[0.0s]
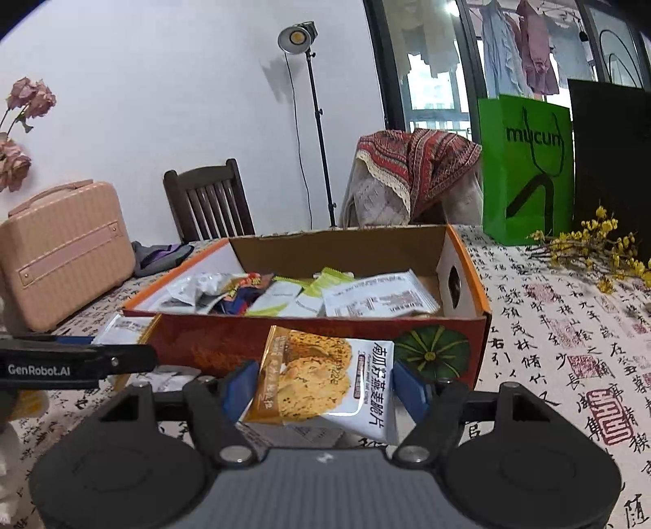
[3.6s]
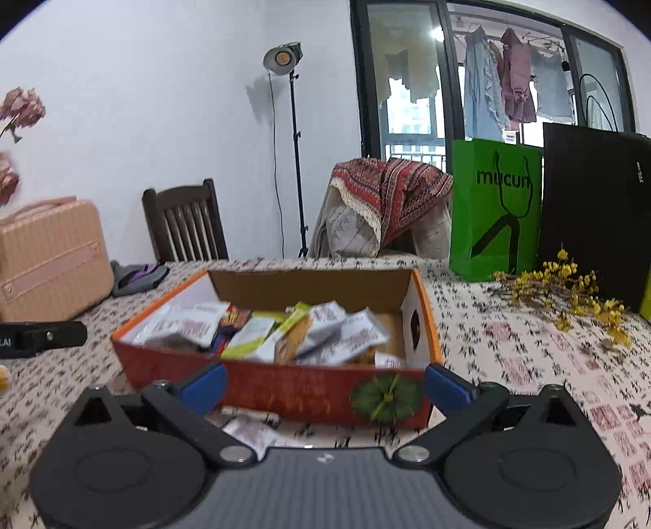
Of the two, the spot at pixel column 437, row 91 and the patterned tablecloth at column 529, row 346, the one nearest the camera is the patterned tablecloth at column 529, row 346.
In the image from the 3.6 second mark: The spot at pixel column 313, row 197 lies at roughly 1752mm from the camera.
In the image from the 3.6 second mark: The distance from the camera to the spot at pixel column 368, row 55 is 1508mm.
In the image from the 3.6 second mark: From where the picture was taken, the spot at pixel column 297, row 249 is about 1873mm away.
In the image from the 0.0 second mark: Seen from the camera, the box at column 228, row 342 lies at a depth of 227mm.
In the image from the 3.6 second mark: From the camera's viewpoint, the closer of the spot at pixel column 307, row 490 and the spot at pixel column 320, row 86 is the spot at pixel column 307, row 490.
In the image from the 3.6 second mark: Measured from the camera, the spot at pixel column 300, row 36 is 1383mm away.
